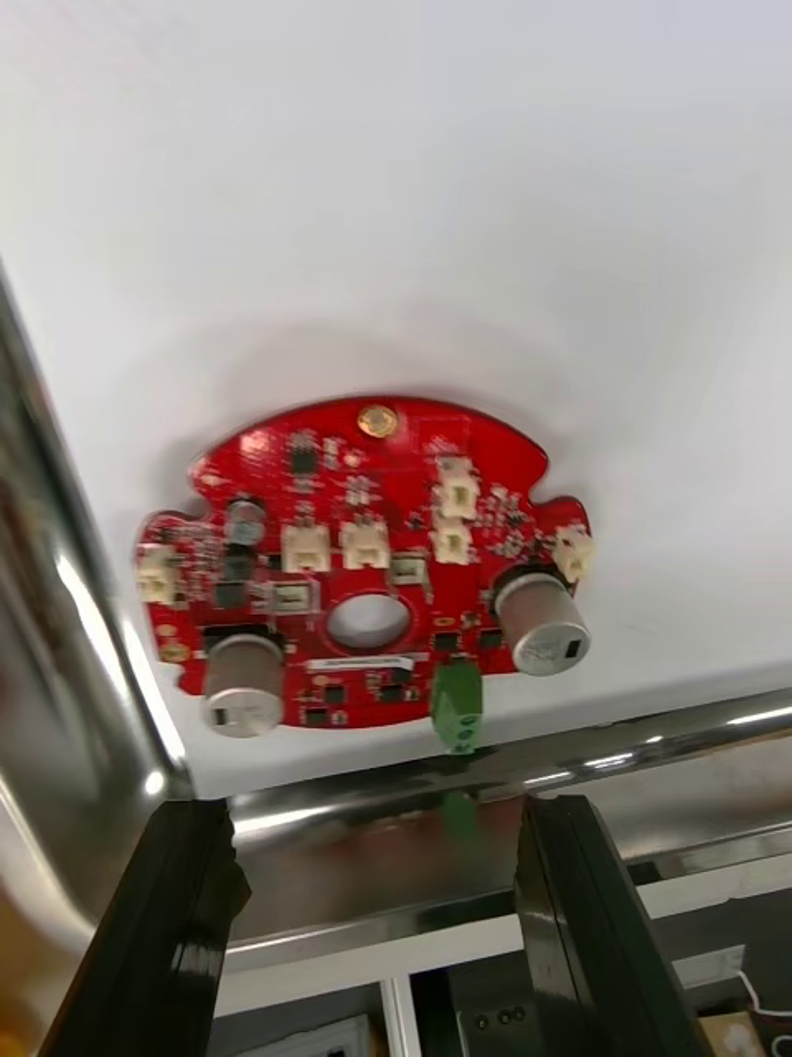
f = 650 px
Any idea how wide the round red circuit board seen at 367,570 is? [centimetres]
9.1 cm.
In terms of depth, which comes first from the camera: the round red circuit board seen at 367,570 or the metal tray seen at 495,773?
The round red circuit board.
